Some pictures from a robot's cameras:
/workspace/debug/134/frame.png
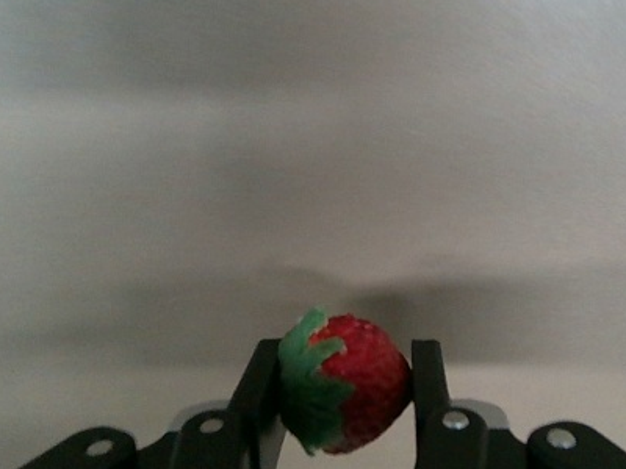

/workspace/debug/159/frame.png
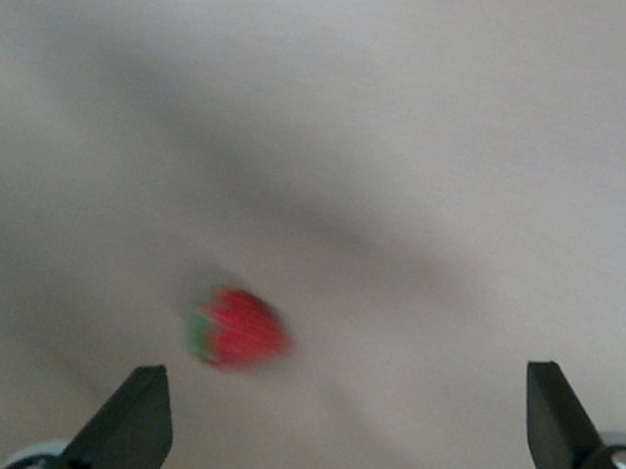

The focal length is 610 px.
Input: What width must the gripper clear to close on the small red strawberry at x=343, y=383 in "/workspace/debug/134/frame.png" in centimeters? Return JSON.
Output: {"value_cm": 2.9}
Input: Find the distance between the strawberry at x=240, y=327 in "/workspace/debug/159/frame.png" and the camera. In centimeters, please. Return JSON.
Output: {"value_cm": 23.6}
